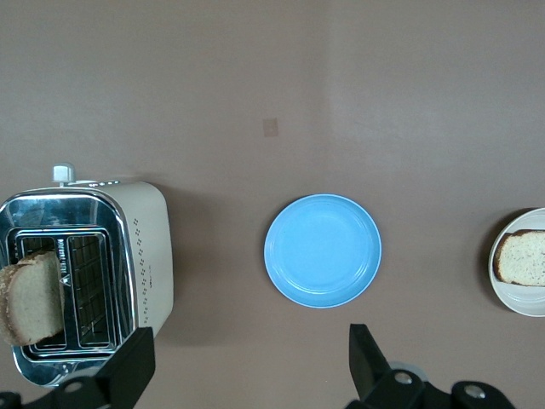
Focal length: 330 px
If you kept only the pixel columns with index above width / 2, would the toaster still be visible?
No
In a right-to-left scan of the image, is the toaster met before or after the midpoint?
After
